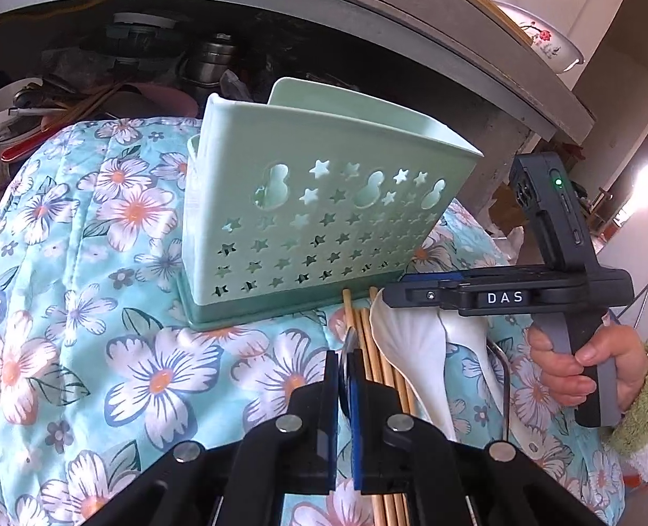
Prompt: Give the pixel coordinates of the turquoise floral quilt.
Response: x=76, y=325

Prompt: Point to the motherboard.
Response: I can't see the motherboard here.

Prompt: Distance between the surface at x=571, y=112 and the surface at x=199, y=46 please
Response: About 77.8 centimeters apart.

